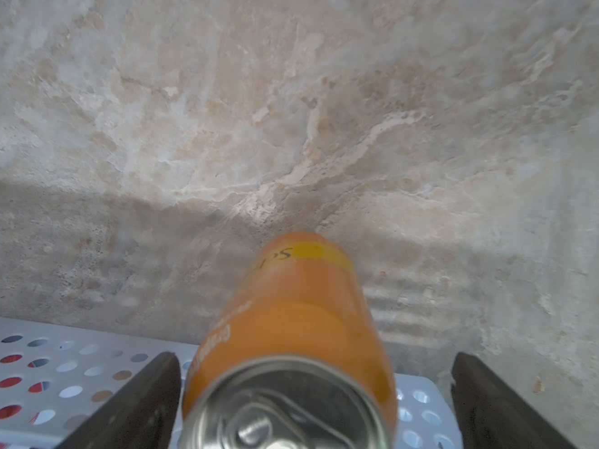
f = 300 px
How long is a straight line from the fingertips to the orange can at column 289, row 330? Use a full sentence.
The gap from the gripper tips to the orange can at column 289, row 330 is around 2.1 centimetres.
